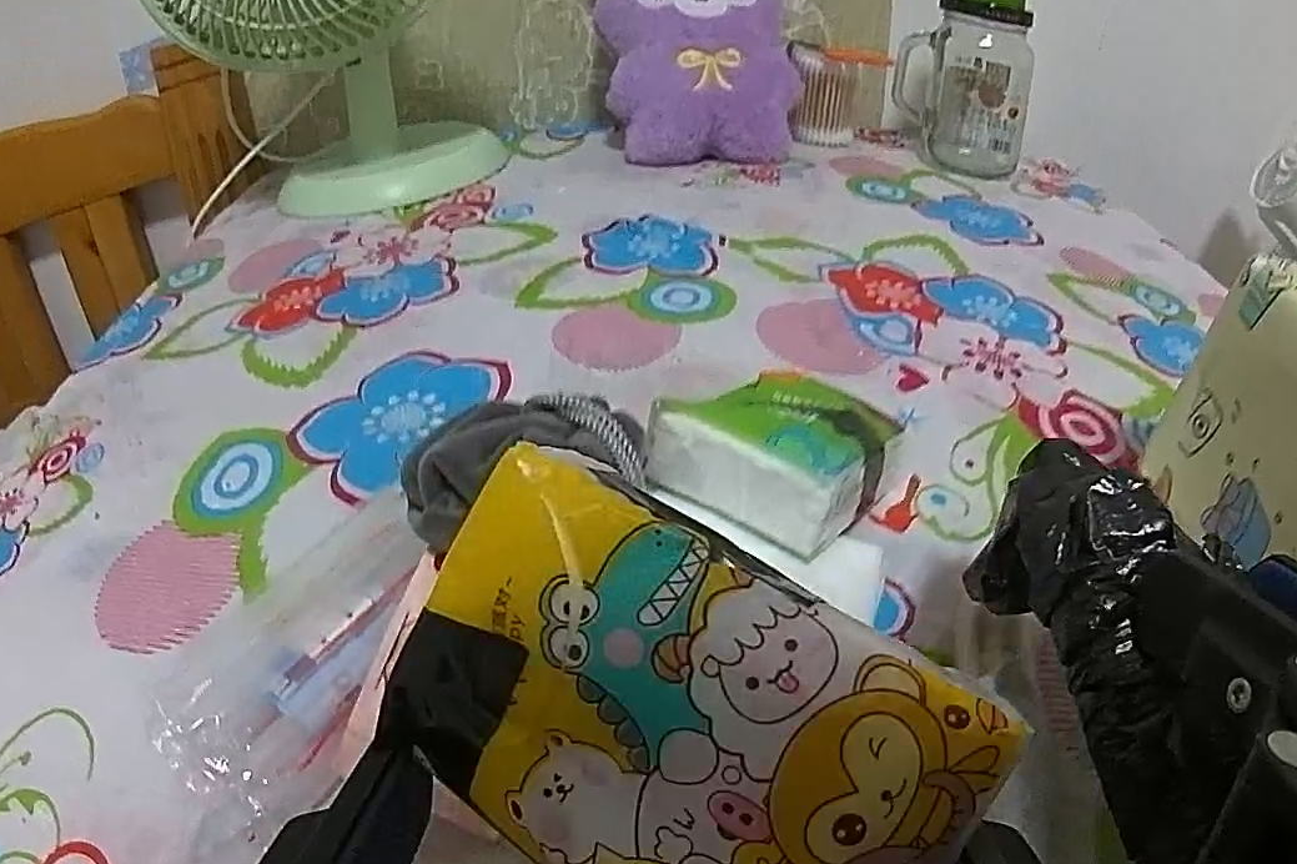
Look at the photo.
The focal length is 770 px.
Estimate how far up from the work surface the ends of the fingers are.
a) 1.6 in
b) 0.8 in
a)
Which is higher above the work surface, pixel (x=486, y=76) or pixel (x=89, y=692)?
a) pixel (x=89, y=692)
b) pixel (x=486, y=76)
b)
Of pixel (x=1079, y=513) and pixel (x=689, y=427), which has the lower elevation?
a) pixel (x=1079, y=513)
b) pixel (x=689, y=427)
b)
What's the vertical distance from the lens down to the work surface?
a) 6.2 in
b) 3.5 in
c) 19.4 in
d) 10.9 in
a)
